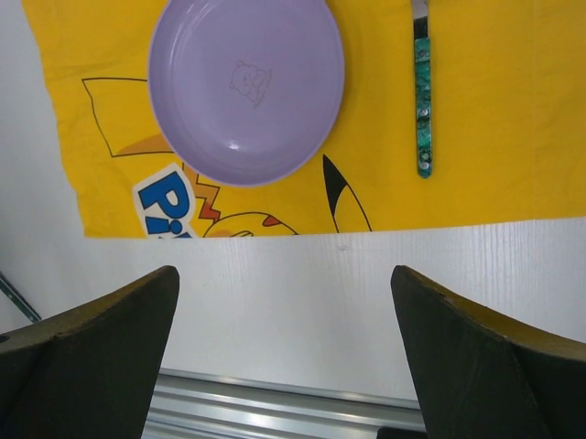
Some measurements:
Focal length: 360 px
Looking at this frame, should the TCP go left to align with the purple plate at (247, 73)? Yes.
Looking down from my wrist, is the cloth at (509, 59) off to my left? No.
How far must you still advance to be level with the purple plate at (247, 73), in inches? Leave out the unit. 10.0
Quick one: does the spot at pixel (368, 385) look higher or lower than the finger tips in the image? Lower.
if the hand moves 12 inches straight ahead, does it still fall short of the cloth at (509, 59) No.
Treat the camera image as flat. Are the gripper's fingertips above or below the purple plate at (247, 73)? Below.
